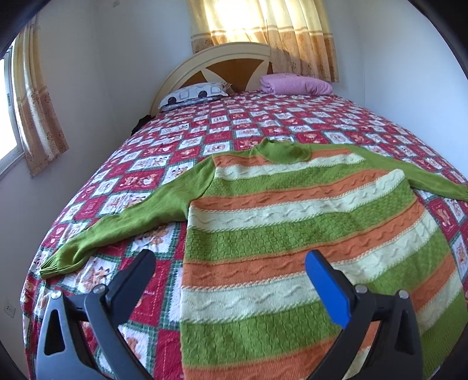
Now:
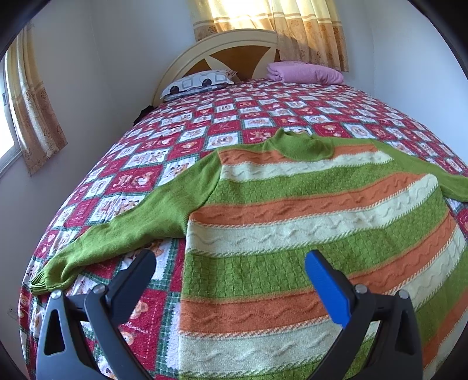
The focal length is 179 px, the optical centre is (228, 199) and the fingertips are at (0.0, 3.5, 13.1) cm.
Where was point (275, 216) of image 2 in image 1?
[257, 204]
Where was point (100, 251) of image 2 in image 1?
[114, 233]
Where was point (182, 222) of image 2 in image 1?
[184, 208]
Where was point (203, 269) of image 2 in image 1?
[201, 240]
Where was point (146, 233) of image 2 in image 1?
[155, 217]
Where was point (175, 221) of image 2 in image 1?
[179, 207]
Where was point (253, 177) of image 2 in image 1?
[240, 176]
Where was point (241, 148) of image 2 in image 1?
[232, 154]
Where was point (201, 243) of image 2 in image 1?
[199, 222]
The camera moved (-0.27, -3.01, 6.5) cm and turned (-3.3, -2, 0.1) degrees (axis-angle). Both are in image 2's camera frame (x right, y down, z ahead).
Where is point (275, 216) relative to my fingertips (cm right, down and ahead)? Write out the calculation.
In image 1: (257, 204)
Lens distortion: too large to triangulate
Depth ≈ 21.3 cm
Right of the camera ≈ 5.8 cm
Down from the camera ≈ 2.1 cm
Offset = (right, down, depth) - fingertips = (5.8, 2.1, 21.3) - (0.0, 3.5, 13.1) = (5.8, -1.4, 8.2) cm
Is that point where the fingertips would close? no
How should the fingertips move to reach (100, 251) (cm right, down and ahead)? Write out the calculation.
In image 1: (114, 233)
Lens distortion: too large to triangulate
Depth ≈ 19.5 cm
Right of the camera ≈ -17.7 cm
Down from the camera ≈ 7.3 cm
Offset = (right, down, depth) - fingertips = (-17.7, 7.3, 19.5) - (0.0, 3.5, 13.1) = (-17.7, 3.8, 6.4) cm
Is that point where the fingertips would close? no
